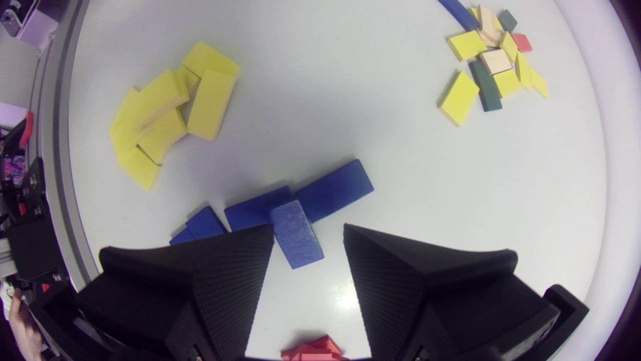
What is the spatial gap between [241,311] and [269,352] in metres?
0.091

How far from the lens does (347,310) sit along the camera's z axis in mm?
138

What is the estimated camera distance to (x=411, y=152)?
13.8 cm

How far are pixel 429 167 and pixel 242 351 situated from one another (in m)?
0.158

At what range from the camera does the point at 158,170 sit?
131 millimetres

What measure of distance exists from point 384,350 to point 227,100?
15.7cm

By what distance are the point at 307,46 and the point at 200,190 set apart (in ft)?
0.383

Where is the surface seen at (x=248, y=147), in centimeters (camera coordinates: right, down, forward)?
(-3.8, -1.3, 13.6)

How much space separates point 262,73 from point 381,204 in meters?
0.112

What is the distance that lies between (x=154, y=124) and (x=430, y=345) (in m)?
0.174

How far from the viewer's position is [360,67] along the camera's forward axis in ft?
0.451

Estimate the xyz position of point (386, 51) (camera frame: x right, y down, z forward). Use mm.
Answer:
(52, -81, 138)

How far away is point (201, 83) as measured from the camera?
4.87 inches

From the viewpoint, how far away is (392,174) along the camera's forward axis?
138mm

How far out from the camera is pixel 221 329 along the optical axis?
6.7 centimetres

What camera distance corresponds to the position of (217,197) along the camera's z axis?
13.5cm

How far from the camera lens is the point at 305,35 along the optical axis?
0.137 metres

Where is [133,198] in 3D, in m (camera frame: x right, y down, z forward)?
(-0.133, 0.022, 0.133)
